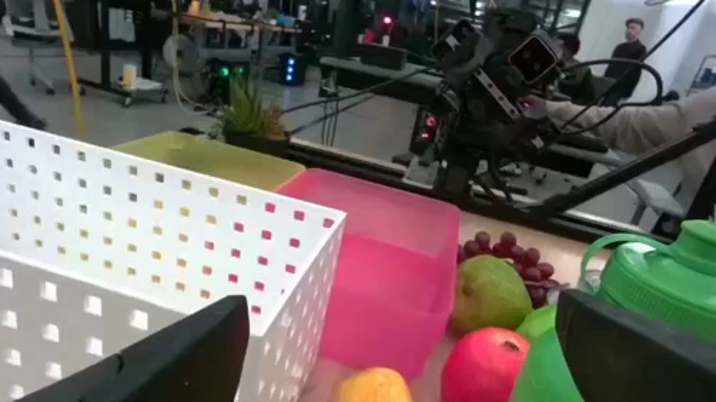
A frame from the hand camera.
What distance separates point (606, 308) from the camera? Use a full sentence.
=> The photo places point (606, 308) at a depth of 0.1 metres.
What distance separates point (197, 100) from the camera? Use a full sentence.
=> The photo places point (197, 100) at a depth of 4.6 metres.
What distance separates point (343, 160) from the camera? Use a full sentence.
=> The photo places point (343, 160) at a depth of 0.8 metres.
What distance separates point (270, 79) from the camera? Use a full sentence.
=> The photo places point (270, 79) at a depth of 5.0 metres.
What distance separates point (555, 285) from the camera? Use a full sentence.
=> The photo places point (555, 285) at a depth of 0.5 metres.
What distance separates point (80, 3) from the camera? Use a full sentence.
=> The photo places point (80, 3) at a depth of 4.0 metres.
